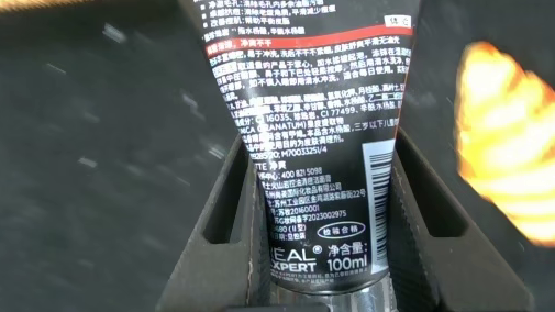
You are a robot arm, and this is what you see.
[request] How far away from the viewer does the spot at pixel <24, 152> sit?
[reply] 0.215 meters
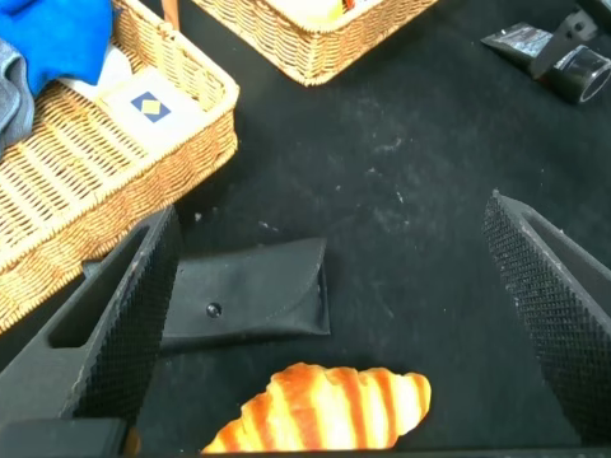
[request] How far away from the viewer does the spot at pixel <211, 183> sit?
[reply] 0.357 meters
